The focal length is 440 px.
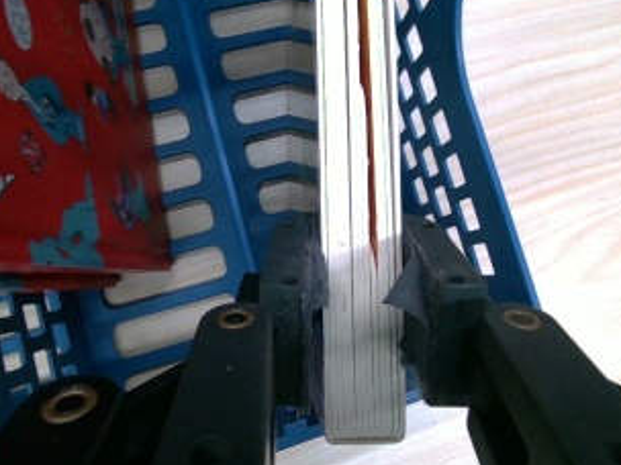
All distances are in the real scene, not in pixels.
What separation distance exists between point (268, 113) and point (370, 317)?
15.7 centimetres

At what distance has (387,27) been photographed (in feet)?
0.338

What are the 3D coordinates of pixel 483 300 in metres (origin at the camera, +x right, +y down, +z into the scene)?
(0.030, 0.012, 0.077)

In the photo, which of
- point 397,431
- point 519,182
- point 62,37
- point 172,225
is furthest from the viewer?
point 519,182

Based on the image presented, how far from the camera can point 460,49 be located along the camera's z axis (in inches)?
5.53

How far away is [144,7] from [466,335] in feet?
0.751

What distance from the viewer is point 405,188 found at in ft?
0.708

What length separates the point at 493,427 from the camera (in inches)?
2.75

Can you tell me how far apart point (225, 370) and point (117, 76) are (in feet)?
0.534

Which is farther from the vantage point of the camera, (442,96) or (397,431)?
(442,96)

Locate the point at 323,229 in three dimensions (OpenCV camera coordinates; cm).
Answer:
(0.3, -0.1, 9.9)

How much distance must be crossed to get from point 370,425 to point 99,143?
0.418 ft

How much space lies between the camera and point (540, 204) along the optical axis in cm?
23.8

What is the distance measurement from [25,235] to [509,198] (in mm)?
219

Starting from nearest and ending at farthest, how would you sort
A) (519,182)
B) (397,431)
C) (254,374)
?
(254,374) < (397,431) < (519,182)

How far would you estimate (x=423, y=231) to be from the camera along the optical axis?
0.103 meters

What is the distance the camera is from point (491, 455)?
0.068m

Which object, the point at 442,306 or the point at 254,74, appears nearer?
the point at 442,306

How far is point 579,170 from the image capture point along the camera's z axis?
24.3 centimetres

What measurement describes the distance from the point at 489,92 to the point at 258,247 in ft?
0.500

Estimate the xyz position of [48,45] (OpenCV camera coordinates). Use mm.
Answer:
(-77, -55, 130)

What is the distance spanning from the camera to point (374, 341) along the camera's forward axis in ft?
0.310

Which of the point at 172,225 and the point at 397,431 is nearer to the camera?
the point at 397,431
